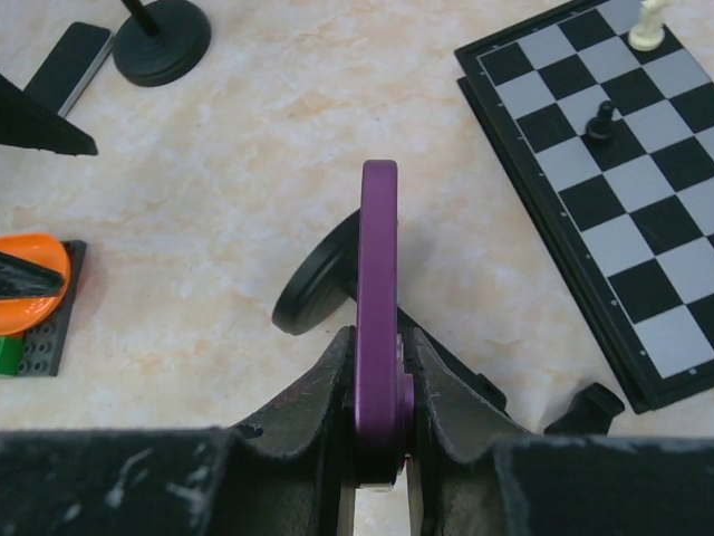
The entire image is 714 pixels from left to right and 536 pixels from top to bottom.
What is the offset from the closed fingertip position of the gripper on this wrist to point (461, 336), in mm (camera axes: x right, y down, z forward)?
(70, 30, 209)

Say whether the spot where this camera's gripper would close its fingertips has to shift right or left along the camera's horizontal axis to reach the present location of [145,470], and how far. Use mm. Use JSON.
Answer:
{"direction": "left", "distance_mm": 23}

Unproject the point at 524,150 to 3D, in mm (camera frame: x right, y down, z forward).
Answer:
(128, -89, 357)

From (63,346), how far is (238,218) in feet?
0.631

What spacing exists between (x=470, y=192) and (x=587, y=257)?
116 mm

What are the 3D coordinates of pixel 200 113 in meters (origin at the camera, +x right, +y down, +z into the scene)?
(-0.159, -0.158, 0.507)

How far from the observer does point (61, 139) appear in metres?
0.252

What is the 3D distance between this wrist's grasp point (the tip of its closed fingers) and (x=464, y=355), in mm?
220

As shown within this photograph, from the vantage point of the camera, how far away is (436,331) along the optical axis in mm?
365

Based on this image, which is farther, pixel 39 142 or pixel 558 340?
pixel 558 340

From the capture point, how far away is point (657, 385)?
27.9 cm

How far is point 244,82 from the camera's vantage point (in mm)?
507

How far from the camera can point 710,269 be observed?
11.53 inches

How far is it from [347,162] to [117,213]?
0.762 ft

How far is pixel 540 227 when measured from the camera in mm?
367

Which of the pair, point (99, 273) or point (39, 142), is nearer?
point (39, 142)

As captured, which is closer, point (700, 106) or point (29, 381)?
point (700, 106)

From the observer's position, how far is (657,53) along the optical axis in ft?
1.166

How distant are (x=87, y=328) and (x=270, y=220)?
190mm

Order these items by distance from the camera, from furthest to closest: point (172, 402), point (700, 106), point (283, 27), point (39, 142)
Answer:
point (283, 27) > point (172, 402) > point (700, 106) > point (39, 142)

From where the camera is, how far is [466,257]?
37.9 centimetres

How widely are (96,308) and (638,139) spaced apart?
0.474m

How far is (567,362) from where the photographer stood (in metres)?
0.331

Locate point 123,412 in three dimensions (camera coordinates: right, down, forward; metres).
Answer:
(-0.191, 0.119, 0.410)

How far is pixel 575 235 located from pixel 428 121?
0.176 m

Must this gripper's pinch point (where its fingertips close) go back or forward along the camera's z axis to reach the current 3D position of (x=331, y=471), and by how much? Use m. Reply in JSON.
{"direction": "back", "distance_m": 0.081}

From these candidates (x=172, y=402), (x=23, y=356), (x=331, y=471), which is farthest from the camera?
(x=23, y=356)
